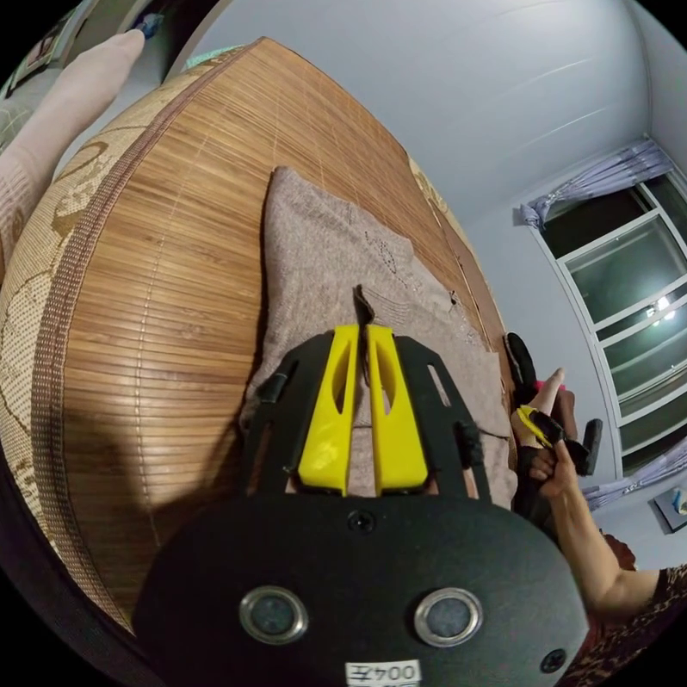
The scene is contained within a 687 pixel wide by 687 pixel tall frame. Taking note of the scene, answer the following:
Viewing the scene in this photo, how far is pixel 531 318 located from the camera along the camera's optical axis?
1902mm

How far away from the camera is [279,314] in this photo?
0.148 meters

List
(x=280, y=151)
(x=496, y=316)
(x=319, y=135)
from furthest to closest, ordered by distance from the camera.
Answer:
(x=496, y=316), (x=319, y=135), (x=280, y=151)

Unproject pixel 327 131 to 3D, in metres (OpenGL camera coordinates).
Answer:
(-0.044, 0.451, -0.401)

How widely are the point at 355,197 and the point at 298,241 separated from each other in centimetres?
22.8

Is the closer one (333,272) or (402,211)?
(333,272)

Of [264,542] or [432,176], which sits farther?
[432,176]

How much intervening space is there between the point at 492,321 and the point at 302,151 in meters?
1.039

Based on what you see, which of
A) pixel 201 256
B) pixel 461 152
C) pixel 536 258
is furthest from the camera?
pixel 536 258

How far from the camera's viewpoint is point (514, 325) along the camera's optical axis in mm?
2000

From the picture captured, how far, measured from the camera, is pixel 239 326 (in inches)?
5.75

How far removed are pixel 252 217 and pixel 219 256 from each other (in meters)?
0.056

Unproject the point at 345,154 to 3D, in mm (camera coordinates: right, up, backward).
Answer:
(-3, 389, -412)

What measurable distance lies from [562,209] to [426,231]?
2.841 m

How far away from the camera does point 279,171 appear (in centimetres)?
20.6

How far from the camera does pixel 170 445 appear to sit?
96mm

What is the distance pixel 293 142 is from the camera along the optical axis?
0.270 m

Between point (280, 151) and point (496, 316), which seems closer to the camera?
point (280, 151)

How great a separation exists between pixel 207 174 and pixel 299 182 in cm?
9.4

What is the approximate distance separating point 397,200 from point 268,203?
1.563ft

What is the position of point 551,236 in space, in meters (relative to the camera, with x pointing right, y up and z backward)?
(2.301, 1.186, -1.912)

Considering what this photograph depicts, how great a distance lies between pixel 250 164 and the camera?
0.194 meters

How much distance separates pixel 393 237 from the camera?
35.8 centimetres
